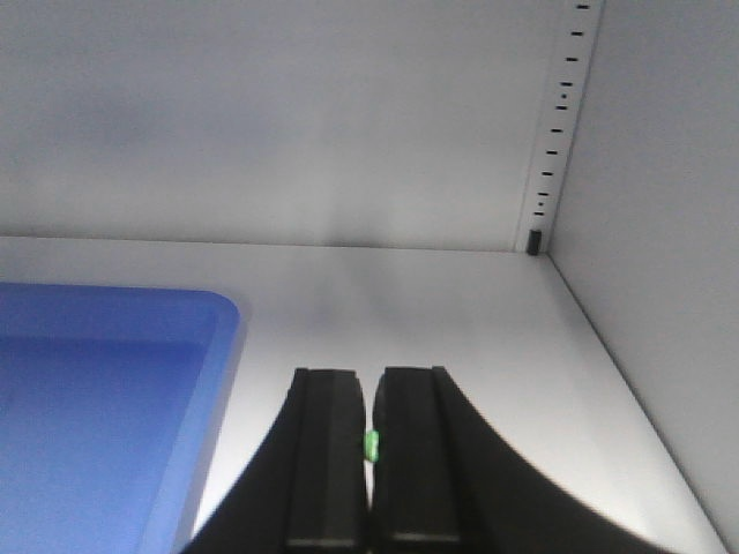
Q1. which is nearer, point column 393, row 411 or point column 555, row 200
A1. Point column 393, row 411

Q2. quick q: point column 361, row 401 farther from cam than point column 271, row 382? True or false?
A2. False

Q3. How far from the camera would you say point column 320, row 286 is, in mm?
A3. Around 481 mm

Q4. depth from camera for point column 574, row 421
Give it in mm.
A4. Around 361 mm

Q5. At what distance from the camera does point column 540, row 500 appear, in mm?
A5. Around 73 mm

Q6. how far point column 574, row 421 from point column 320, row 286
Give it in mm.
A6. Around 222 mm

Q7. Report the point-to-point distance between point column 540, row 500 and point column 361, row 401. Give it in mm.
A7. Around 40 mm

